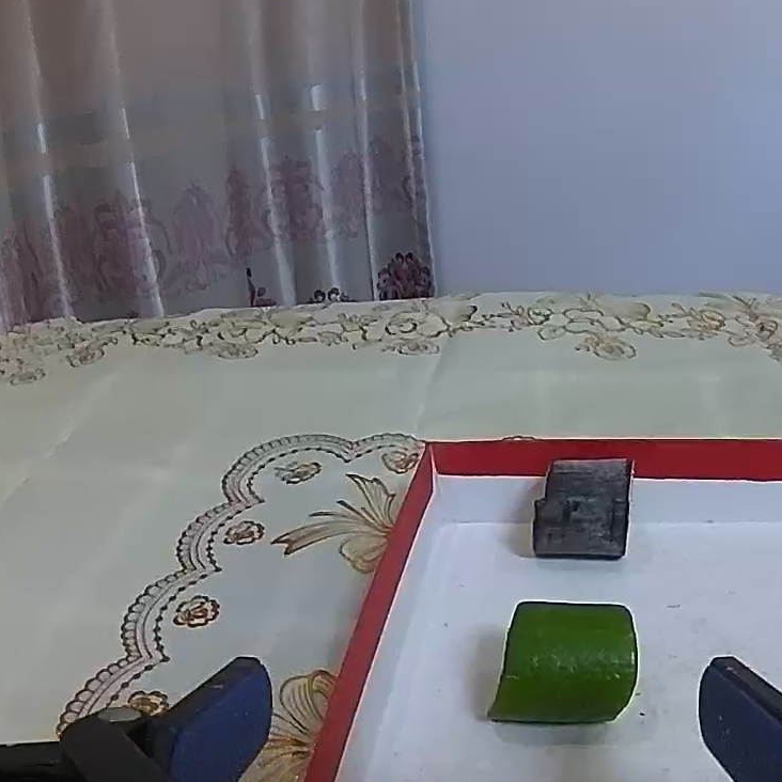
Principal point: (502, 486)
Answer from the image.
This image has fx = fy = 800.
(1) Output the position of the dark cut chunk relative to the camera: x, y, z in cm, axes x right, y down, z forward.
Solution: (3.3, 1.1, 27.6)
